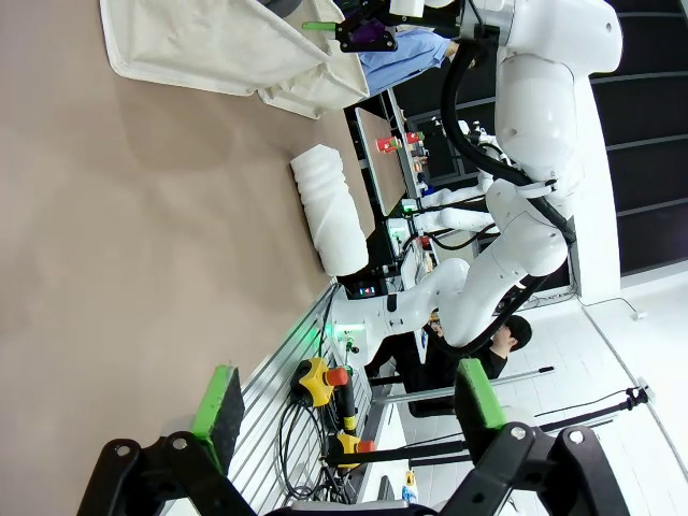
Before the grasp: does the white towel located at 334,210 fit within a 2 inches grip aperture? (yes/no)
No.
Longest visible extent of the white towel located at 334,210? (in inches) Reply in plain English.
Roughly 8.1 inches.
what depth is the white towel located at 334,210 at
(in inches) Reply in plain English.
23.9 inches from the camera.
